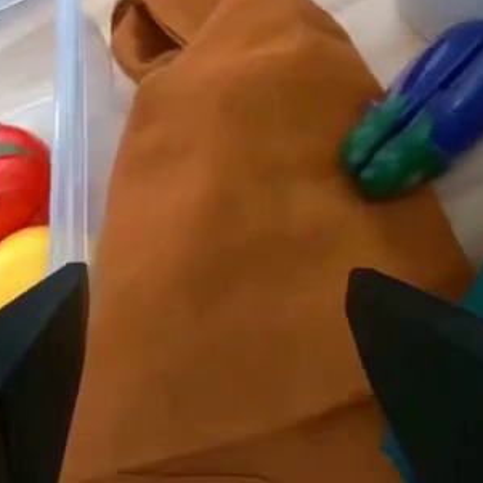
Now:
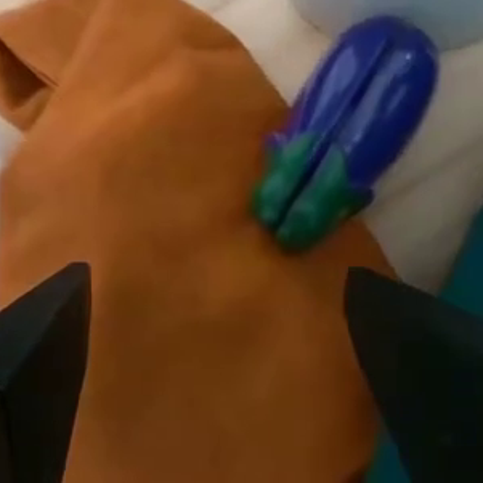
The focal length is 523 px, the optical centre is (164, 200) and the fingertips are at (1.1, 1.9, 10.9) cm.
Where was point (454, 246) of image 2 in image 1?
out of view
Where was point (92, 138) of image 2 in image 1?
[214, 78]
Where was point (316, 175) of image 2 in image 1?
[404, 131]
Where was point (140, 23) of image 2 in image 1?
out of view
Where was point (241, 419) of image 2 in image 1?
[302, 320]
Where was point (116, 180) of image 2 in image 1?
[229, 112]
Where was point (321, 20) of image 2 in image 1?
[424, 25]
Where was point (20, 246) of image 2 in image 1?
[142, 148]
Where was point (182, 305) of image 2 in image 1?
[267, 218]
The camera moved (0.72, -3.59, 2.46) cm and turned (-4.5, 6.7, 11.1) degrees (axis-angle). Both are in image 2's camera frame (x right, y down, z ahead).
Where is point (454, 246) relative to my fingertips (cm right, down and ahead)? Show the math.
Match in image 1: out of view, so can't triangulate
Estimated depth: about 14.9 cm
Right of the camera = (x - centre x) * depth / focal length = (454 - 164) * 14.9 / 523 = 8.3 cm
Down from the camera = (y - centre y) * depth / focal length = (246 - 200) * 14.9 / 523 = 1.3 cm
From the fingertips = (right, down, depth) - fingertips = (8.3, 1.3, 14.9) - (1.1, 1.9, 10.9) = (7.2, -0.6, 4.0) cm
Between the fingers? no
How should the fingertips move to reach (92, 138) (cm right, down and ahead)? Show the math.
Match in image 1: (214, 78)
Lens distortion: small
With the camera's turn undone = (214, 78) rotated by (4.5, -6.7, -11.1) degrees = (125, 33)
Shift in y = 33 - 138 = -105 px
Pixels from centre = 33 - 200 = -167 px
Depth = (focal length * move down - pixels from centre * move ahead) / shift = (523 * (-3.59) - (-167) * 2.46) / (-105) = (-1877.57 - (-410.82)) / (-105) = -1466.75 / (-105) = 14.0 cm
Right of the camera = (x - centre x) * depth / focal length = (92 - 164) * 14.0 / 523 = -1.9 cm
Down from the camera = (y - centre y) * depth / focal length = (138 - 200) * 14.0 / 523 = -1.7 cm
From the fingertips = (right, down, depth) - fingertips = (-1.9, -1.7, 14.0) - (1.1, 1.9, 10.9) = (-3.0, -3.6, 3.1) cm
Between the fingers? no
